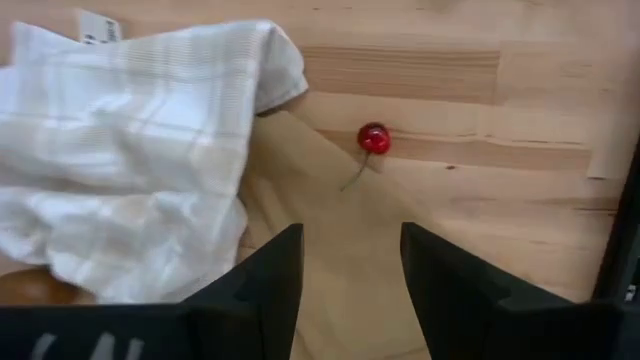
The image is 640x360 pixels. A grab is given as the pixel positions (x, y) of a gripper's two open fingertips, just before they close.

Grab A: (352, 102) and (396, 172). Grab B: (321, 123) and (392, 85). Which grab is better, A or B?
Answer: A

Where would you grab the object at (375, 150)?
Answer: [[349, 146], [395, 133]]

